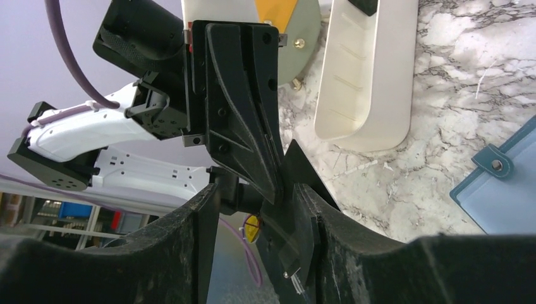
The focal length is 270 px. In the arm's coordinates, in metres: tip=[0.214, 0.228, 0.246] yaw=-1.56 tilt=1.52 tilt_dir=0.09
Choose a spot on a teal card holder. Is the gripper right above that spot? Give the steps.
Teal card holder: pixel (493, 194)
Where the gripper would land: (475, 246)
Offset right in the image ≈ 0.037 m
Offset up in the image ≈ 0.034 m
Image right, in the arm's axes = (cos(yaw), sin(yaw)) = (cos(-1.56), sin(-1.56)) = (0.011, -1.000)
Image up, in the arm's axes = (-sin(yaw), cos(yaw)) = (1.000, 0.011)
Move = offset right × image right + offset up × image up = 0.037 × (0.011, -1.000) + 0.034 × (1.000, 0.011) = (0.034, -0.037) m
Target = tip + move = (0.214, 0.228) + (0.034, -0.037) = (0.248, 0.191) m
Length of the move = √(0.034² + (-0.037)²) = 0.050 m
Lined up (within 0.02 m)? 0.050 ≥ 0.02, so no
